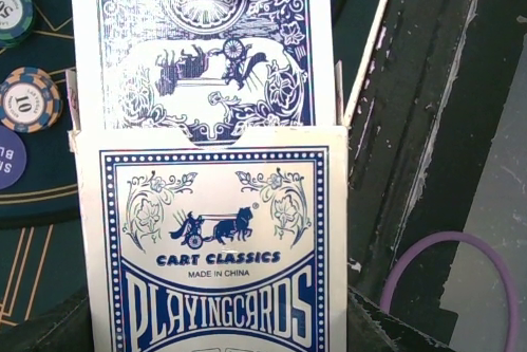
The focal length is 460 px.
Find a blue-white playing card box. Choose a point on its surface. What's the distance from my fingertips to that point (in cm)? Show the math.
Where the fingertips would meet: pixel (223, 285), depth ≈ 14.8 cm
Blue-white playing card box: pixel (208, 139), depth ≈ 10.6 cm
Forward = object depth - fingertip depth = 10.6 - 14.8 = -4.2 cm
Right of the fingertips ≈ -0.1 cm
Down from the fingertips ≈ -4.1 cm
Distance = √(forward² + right² + down²) = √((-4.2)² + (-0.1)² + (-4.1)²) = 5.9 cm
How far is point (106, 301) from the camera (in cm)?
10.9
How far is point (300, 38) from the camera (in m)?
0.109
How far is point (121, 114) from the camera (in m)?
0.108
